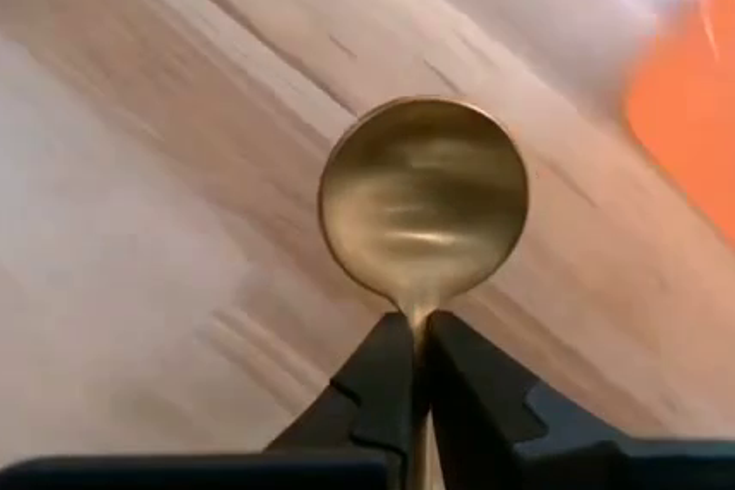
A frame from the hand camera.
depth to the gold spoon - 4 inches
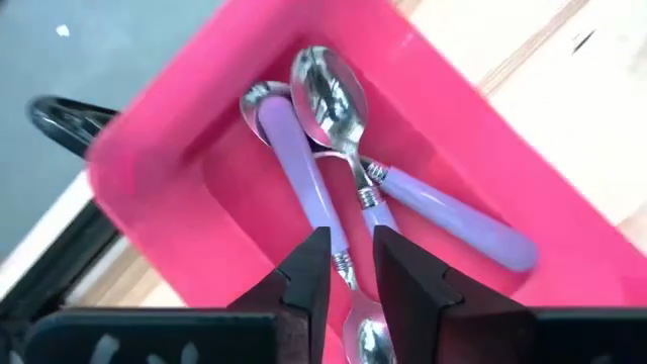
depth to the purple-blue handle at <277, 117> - 6 inches
